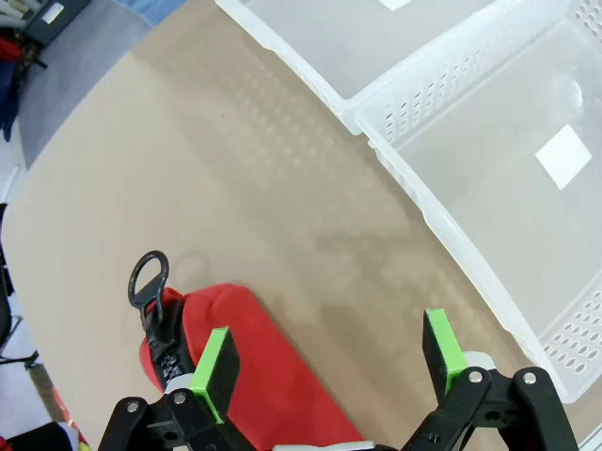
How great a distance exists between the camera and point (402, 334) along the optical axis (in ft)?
0.76

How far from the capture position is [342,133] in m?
0.26

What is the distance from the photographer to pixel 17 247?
33.1 cm

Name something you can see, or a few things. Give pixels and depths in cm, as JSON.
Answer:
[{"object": "pouch", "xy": [283, 385], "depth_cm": 20.8}]

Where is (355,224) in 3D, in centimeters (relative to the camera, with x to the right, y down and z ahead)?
(3.8, -0.5, 24.7)

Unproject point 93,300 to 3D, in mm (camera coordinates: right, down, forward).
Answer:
(-210, 69, 292)

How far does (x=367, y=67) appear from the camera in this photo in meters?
0.26

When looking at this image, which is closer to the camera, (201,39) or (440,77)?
(440,77)

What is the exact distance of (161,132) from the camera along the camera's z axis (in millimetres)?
292

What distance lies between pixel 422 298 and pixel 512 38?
8.65 inches

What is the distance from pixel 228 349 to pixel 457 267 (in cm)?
17.1

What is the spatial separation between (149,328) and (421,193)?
0.17m

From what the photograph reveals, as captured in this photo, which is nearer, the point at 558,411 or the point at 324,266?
the point at 558,411

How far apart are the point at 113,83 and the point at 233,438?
1.237 ft

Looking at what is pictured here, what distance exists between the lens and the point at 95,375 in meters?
0.29

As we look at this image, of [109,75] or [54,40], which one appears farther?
[54,40]

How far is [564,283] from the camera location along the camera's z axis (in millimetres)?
205

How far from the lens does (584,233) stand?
8.05 inches
